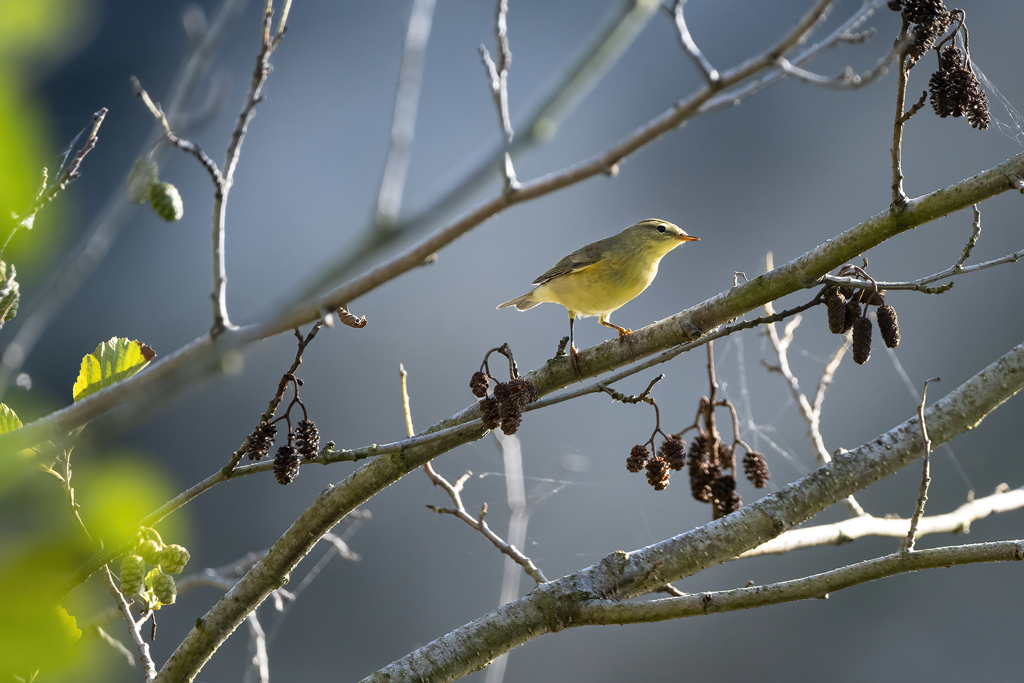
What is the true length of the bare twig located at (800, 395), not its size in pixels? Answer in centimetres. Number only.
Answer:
14.2
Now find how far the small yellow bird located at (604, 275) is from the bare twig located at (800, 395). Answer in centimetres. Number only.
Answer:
12.3
